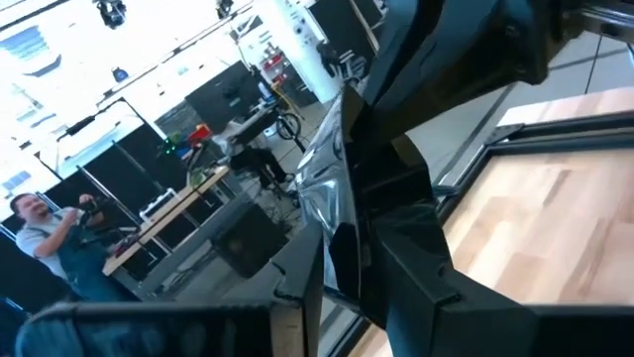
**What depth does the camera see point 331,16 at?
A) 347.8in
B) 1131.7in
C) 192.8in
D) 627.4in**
C

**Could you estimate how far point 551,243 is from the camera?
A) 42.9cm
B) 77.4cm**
A

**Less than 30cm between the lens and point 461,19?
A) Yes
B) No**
A

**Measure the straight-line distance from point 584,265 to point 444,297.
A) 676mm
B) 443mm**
B

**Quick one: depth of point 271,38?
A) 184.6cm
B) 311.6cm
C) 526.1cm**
C

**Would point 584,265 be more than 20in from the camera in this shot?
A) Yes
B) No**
B

